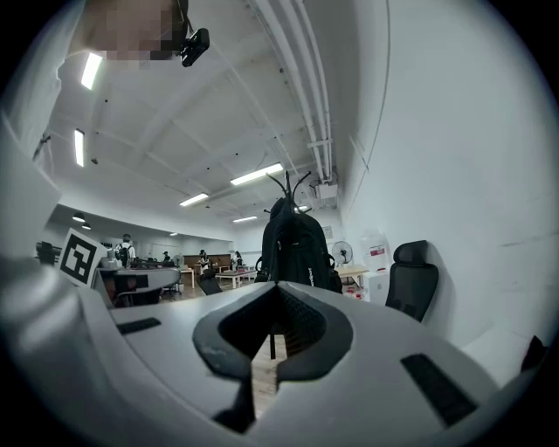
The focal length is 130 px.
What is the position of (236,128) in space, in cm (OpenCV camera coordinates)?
(-89.0, -190.7, 231.3)

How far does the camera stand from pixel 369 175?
1484 mm

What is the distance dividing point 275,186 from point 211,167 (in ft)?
6.66

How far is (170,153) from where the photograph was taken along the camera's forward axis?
8.352 ft

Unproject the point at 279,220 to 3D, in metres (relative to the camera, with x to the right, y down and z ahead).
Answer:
(0.002, -0.005, 0.630)

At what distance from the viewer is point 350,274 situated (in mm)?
2042

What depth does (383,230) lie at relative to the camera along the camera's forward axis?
134.7 centimetres

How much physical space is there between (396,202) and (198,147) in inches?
147.76

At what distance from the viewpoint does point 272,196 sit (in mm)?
4907

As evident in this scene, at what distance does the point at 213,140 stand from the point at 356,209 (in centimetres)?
344.2

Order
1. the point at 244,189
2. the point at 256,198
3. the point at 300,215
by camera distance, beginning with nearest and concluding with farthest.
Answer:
1. the point at 300,215
2. the point at 244,189
3. the point at 256,198

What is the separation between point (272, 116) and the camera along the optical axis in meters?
2.12

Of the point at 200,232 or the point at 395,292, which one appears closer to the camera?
the point at 395,292

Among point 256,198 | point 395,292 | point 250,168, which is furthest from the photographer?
point 256,198

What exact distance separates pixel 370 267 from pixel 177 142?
4.30 m

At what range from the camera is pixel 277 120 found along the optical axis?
219.6 cm

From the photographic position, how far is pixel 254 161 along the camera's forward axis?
3.23 m

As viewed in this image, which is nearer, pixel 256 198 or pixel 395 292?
pixel 395 292

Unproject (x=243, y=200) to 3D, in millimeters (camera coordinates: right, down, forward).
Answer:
(-1418, -822, 5003)

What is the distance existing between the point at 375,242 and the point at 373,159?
954 millimetres

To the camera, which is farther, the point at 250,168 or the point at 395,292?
the point at 250,168

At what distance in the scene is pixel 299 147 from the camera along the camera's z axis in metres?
2.90

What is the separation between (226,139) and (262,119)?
927 millimetres
